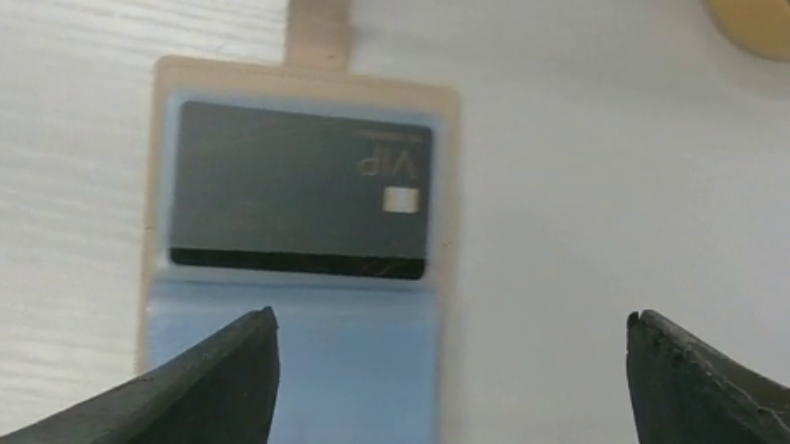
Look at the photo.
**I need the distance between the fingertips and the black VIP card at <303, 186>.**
0.12m

